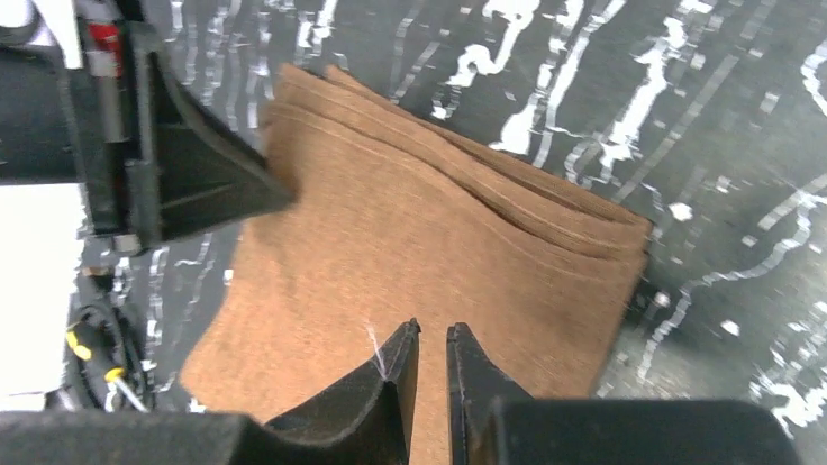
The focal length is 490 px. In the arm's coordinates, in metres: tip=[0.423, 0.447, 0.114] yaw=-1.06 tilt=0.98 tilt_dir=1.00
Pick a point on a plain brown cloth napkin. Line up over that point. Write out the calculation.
Plain brown cloth napkin: pixel (428, 230)
Where the gripper would land: (549, 303)
Gap right in the image ~ -0.066 m
Gap up in the image ~ 0.034 m
Image right, in the arm's axes = (cos(yaw), sin(yaw)) = (cos(-1.06), sin(-1.06)) = (0.489, -0.872)
Image up, in the arm's axes = (-sin(yaw), cos(yaw)) = (0.872, 0.489)
Move = gap right * image right + gap up * image up = -0.066 * (0.489, -0.872) + 0.034 * (0.872, 0.489) = (-0.003, 0.074) m
New position = tip + move = (0.423, 0.447) + (-0.003, 0.074) = (0.420, 0.521) m
Distance to move = sqrt((-0.003)**2 + 0.074**2) = 0.074 m
Lined up before moving (within 0.02 m)? 0.074 >= 0.02, so no
